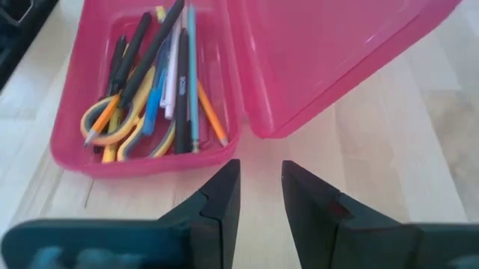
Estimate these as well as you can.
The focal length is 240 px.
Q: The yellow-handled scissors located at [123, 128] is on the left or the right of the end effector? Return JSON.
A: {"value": "left"}
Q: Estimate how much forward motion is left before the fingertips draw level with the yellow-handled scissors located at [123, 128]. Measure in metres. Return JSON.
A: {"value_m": 0.090}
